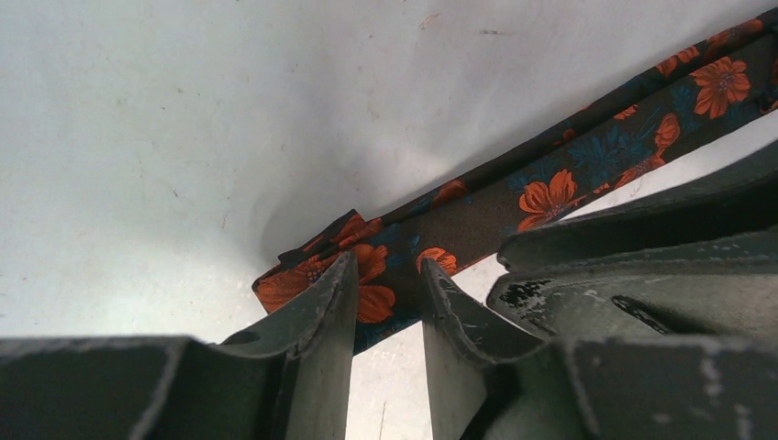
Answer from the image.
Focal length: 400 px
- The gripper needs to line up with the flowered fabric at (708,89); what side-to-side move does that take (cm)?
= right: 17.8
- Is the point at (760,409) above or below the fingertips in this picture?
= below
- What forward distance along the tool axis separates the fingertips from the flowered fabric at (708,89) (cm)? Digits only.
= 11.1
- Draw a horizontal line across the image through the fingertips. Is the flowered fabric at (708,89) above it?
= yes
